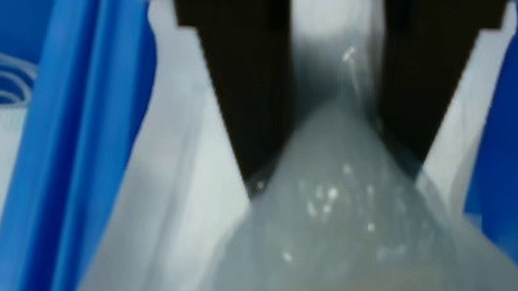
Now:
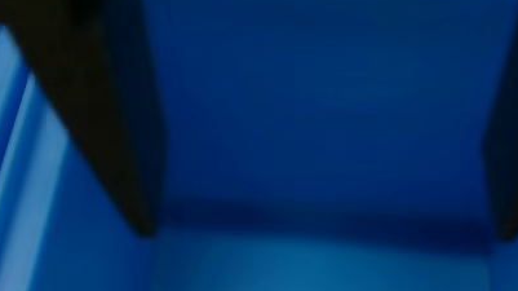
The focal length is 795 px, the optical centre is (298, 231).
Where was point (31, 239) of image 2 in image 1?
[122, 105]
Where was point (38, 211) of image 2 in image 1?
[123, 83]
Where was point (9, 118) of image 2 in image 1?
[89, 8]
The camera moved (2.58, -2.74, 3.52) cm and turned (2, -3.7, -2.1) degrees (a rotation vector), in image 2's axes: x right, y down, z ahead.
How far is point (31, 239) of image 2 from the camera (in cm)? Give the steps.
Same point in image 1: (122, 105)
Lens distortion: small
Without the rotation = (122, 105) rotated by (-2, 3.7, 2.1) degrees = (180, 129)
Parallax in x = 180 - 31 = 149 px
Pixels from centre = 180 - 298 = -118 px
Depth = (focal length * move right - pixels from centre * move ahead) / parallax = (795 * 2.58 - (-118) * 3.52) / 149 = (2051.1 - (-415.36)) / 149 = 2466.46 / 149 = 16.6 cm
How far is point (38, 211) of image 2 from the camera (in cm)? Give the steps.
Same point in image 1: (123, 83)
Lens distortion: small
Without the rotation = (123, 83) rotated by (-2, 3.7, 2.1) degrees = (182, 108)
Parallax in x = 182 - 38 = 144 px
Pixels from centre = 182 - 298 = -116 px
Depth = (focal length * move right - pixels from centre * move ahead) / parallax = (795 * 2.58 - (-116) * 3.52) / 144 = (2051.1 - (-408.32)) / 144 = 2459.42 / 144 = 17.1 cm
